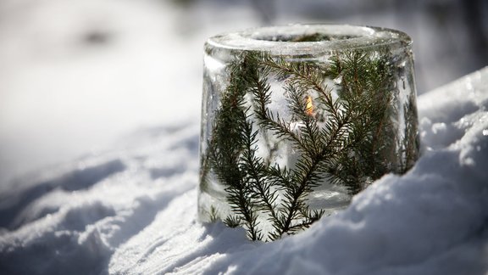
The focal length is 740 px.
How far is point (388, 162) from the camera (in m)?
0.74
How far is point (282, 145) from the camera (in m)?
0.73
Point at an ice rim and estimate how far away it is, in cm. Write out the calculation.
Position in the image: (318, 46)
Opposite edges: (206, 42), (409, 37)
Apparent span = √((409 − 206)² + (42 − 37)²) = 203 px
Physical span ≈ 21.2 cm
Distance = focal length × physical span / apparent span = 740 × 21.2 / 203 = 77.3 cm
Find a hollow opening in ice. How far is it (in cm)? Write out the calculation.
Position in the image: (303, 37)
Opposite edges: (252, 37), (358, 36)
Apparent span = √((358 − 252)² + (37 − 36)²) = 106 px
Physical span ≈ 11.8 cm
Distance = focal length × physical span / apparent span = 740 × 11.8 / 106 = 82.4 cm
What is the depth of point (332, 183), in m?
0.72
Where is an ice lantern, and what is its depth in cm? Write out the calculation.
Position in the image: (302, 121)
Opposite edges: (198, 196), (410, 45)
Apparent span = √((410 − 198)² + (196 − 45)²) = 260 px
Physical span ≈ 25.4 cm
Distance = focal length × physical span / apparent span = 740 × 25.4 / 260 = 72.3 cm
